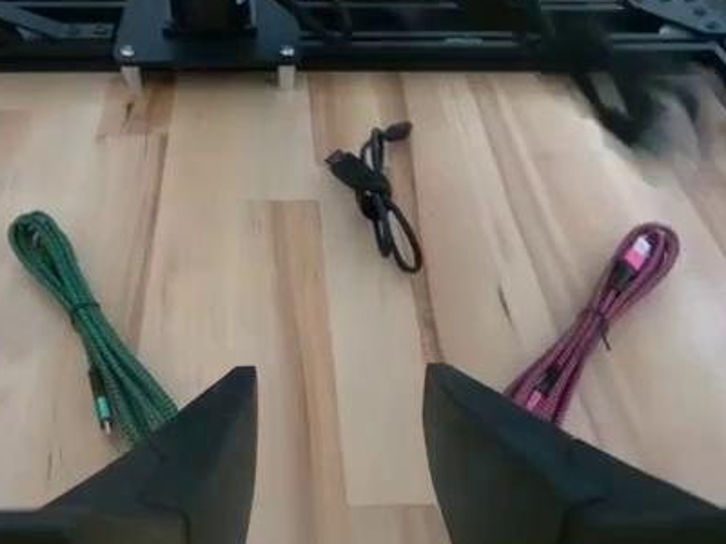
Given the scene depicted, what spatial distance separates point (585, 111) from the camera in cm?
43.1

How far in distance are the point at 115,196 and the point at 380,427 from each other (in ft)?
0.658

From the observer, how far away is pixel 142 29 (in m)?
0.395

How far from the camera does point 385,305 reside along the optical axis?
0.997 feet

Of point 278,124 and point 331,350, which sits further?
point 278,124

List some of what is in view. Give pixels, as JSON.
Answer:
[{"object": "pink cable", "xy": [596, 327]}, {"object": "green cable", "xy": [86, 327]}, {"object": "short black cable", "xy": [374, 189]}]

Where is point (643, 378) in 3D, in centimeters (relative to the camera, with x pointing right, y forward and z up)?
(13.2, 29.6, -5.1)

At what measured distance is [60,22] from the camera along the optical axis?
390mm

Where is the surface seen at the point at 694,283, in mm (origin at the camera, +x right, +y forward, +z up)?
(177, 339, -7)

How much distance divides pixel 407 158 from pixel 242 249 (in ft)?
0.413

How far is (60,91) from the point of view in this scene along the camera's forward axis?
38.5 cm

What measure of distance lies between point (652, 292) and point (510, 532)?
0.289 meters

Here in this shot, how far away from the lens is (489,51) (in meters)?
0.441

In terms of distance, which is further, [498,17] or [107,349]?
[107,349]

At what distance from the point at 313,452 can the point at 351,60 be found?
0.958ft

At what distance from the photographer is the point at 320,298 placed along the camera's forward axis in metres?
0.302

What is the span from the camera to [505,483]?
7.7 cm

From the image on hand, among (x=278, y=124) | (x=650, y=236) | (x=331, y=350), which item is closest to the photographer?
(x=331, y=350)
